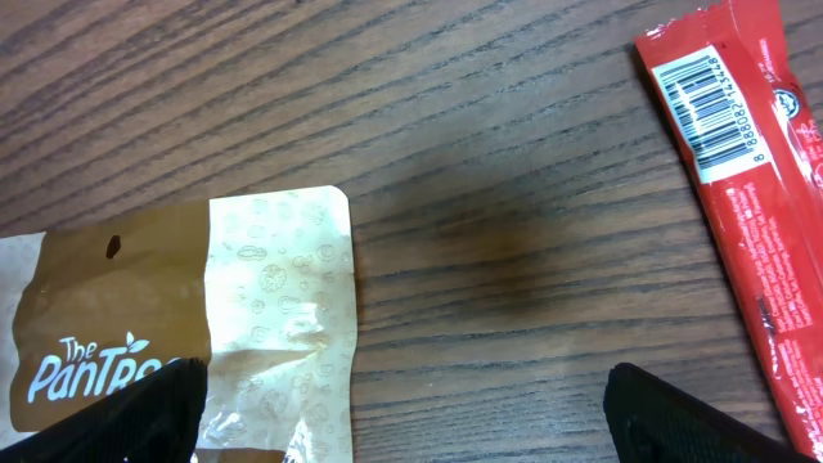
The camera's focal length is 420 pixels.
I'd like the real length of the barcode, please. 32 millimeters.
Which is further into the scene, the packet at pixel (210, 281) or the barcode? The packet.
